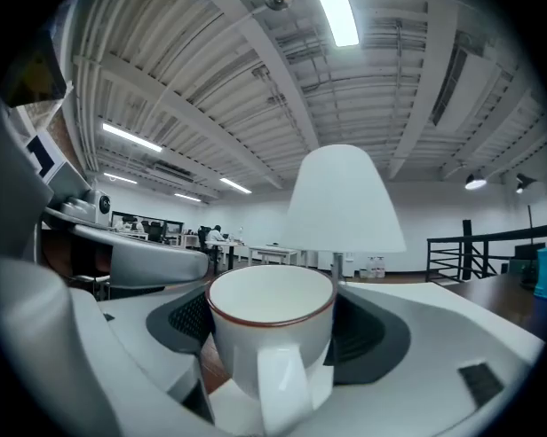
Of the two, the surface at (250, 228) and the surface at (210, 129), the one nearest the camera is the surface at (210, 129).
The surface at (218, 149) and the surface at (210, 113) are 1.05 m apart.
Relative to the camera, the surface at (218, 149) sits at a depth of 2.77 m.
The surface at (396, 206) lies at a distance from the surface at (221, 166) of about 4.91 m.
